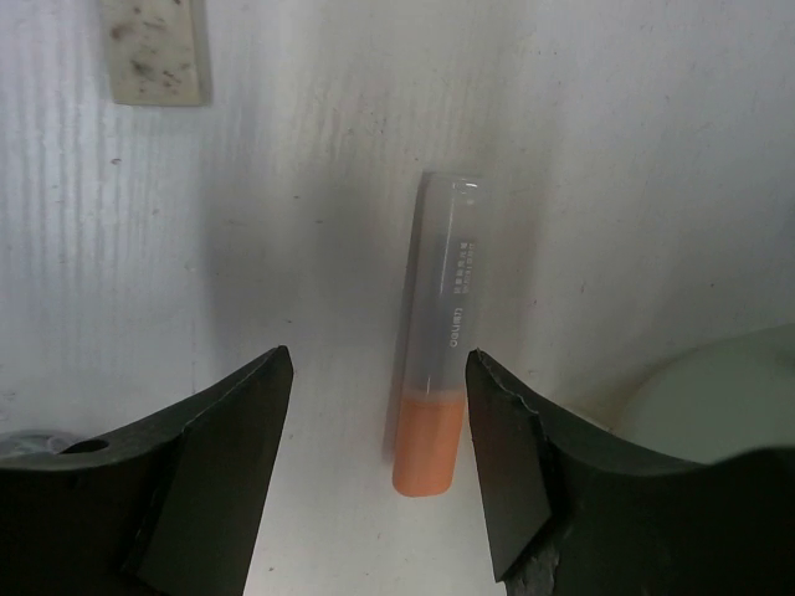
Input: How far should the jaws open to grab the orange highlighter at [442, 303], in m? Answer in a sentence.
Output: The breadth of the orange highlighter at [442, 303] is about 0.022 metres.
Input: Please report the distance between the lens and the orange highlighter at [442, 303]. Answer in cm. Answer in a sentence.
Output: Looking through the camera, the orange highlighter at [442, 303] is about 16.7 centimetres away.
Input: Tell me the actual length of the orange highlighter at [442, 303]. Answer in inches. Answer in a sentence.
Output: The real-world length of the orange highlighter at [442, 303] comes to approximately 4.6 inches.
